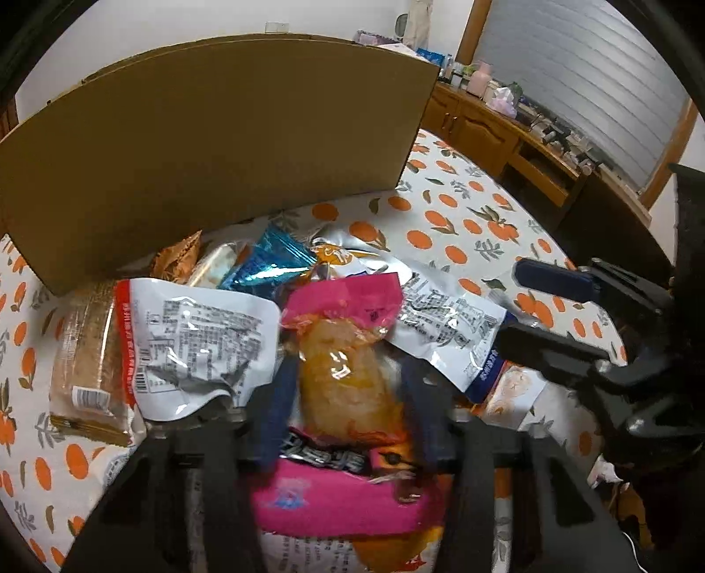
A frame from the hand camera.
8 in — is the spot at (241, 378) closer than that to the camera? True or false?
true
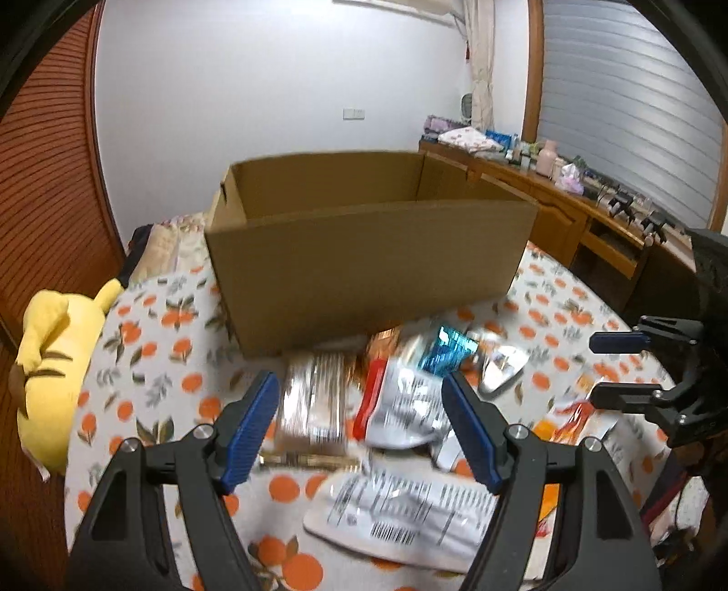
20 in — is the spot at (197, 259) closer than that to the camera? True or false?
false
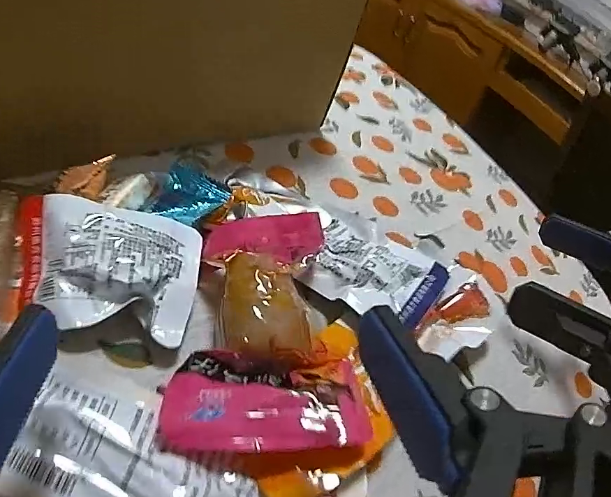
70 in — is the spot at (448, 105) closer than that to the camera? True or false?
true
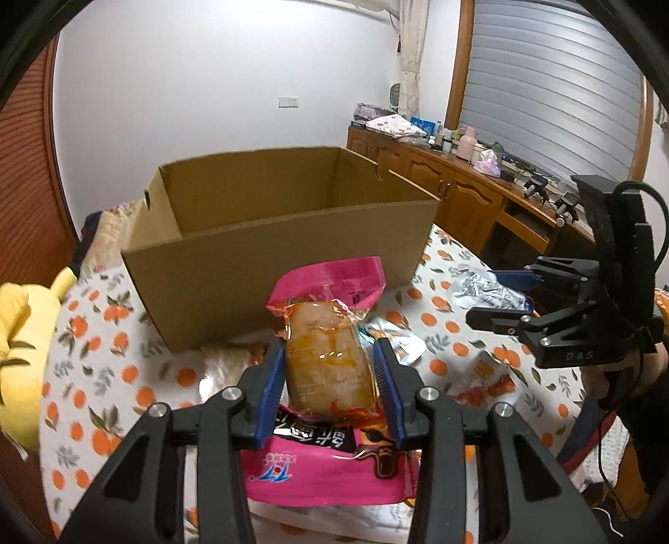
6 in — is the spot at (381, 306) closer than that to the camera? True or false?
false
